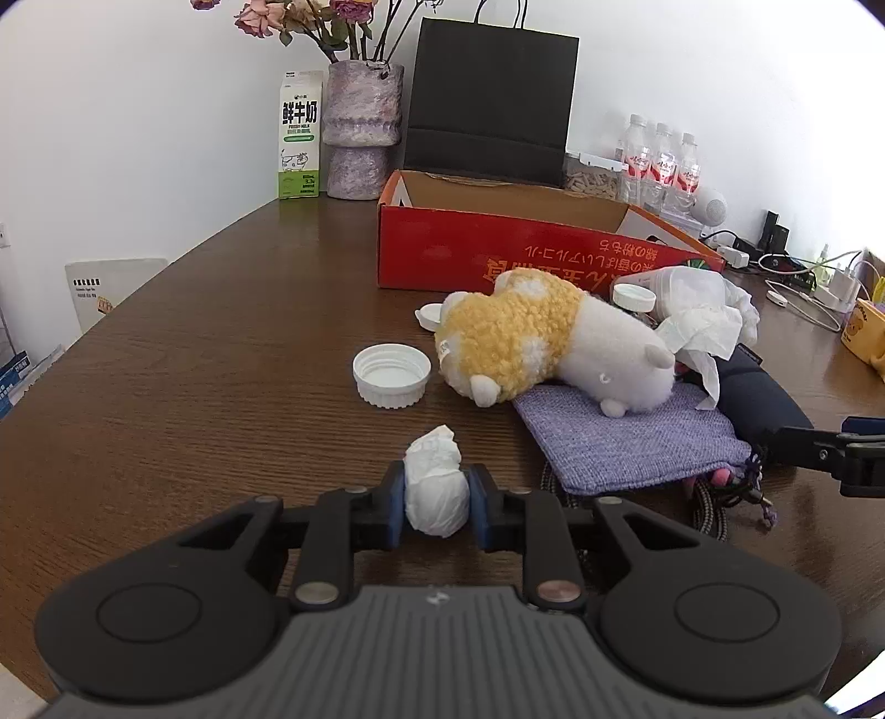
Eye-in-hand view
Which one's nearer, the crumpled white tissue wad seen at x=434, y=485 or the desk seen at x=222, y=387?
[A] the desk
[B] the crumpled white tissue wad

[B] the crumpled white tissue wad

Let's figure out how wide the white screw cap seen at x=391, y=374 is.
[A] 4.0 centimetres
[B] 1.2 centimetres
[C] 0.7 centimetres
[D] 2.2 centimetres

[A] 4.0 centimetres

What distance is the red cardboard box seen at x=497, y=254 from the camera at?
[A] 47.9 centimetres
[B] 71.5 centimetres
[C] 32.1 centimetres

[C] 32.1 centimetres

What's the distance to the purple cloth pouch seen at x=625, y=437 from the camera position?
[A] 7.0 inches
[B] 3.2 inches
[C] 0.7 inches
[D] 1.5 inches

[A] 7.0 inches

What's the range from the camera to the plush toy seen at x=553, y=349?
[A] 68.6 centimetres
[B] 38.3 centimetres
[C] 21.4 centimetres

[C] 21.4 centimetres

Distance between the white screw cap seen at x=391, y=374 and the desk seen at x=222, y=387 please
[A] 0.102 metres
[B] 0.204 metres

[A] 0.102 metres

